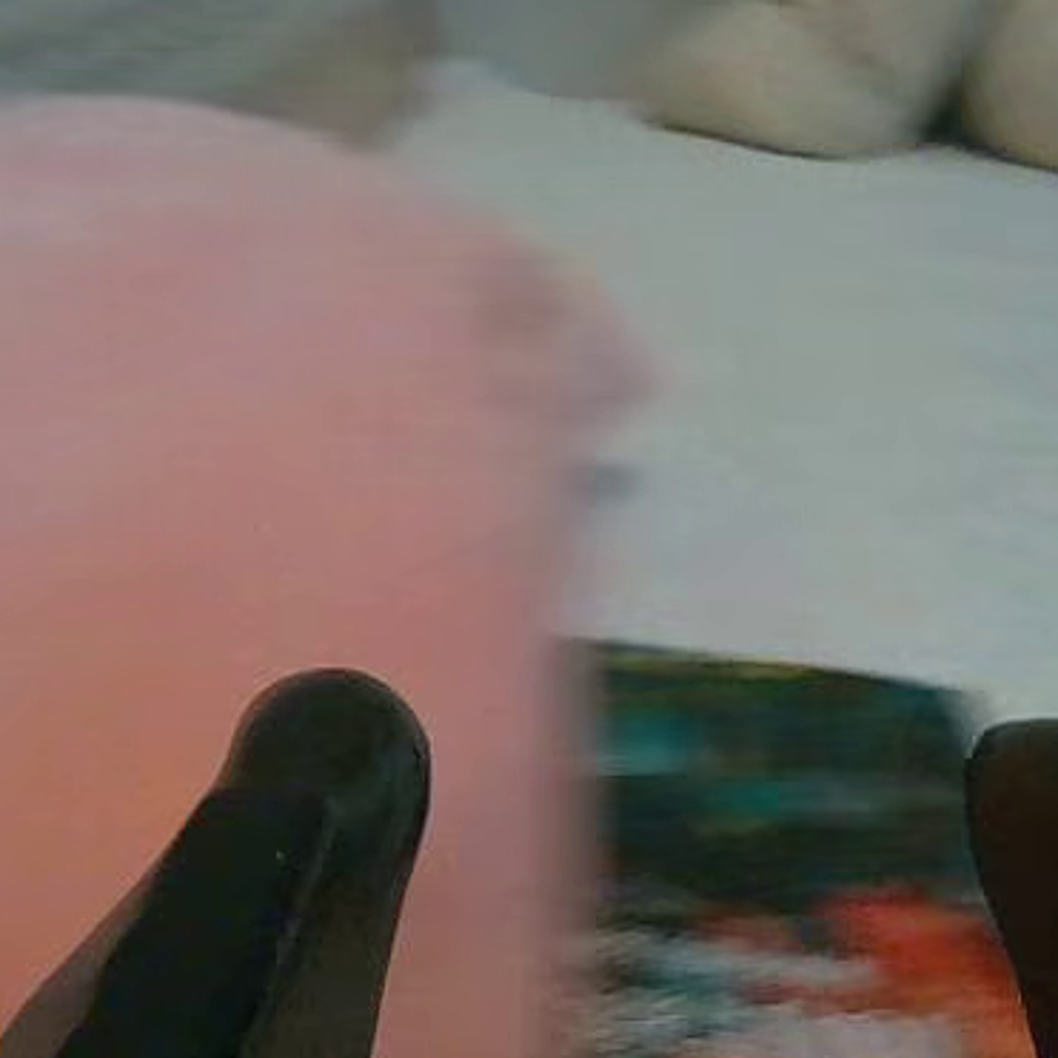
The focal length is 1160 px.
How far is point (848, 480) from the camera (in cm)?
48.8
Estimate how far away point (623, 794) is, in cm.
28.8
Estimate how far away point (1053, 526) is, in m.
0.478
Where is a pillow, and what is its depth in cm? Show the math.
Position in the image: (834, 58)
Endpoints: (657, 58), (962, 58)
Apparent span = 962 - 657 = 305 px
True span: about 25.6 cm
Distance = focal length * true span / apparent span = 1160 * 25.6 / 305 = 97.4 cm
